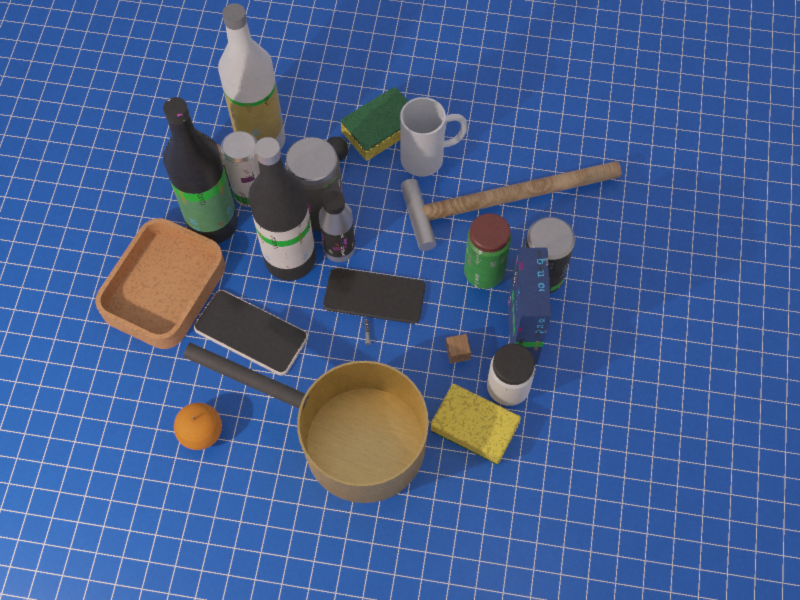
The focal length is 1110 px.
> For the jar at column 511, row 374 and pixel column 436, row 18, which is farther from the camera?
Pixel column 436, row 18.
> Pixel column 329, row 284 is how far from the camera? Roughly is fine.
Around 5 feet.
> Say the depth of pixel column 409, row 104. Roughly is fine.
Around 5 feet.
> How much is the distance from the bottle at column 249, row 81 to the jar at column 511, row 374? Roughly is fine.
Around 2 feet.
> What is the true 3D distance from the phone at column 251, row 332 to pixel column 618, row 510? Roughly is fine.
Around 2 feet.
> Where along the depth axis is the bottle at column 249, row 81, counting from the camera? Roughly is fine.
Around 5 feet.
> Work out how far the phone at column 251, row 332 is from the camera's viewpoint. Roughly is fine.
Around 5 feet.
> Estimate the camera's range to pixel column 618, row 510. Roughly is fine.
Around 5 feet.
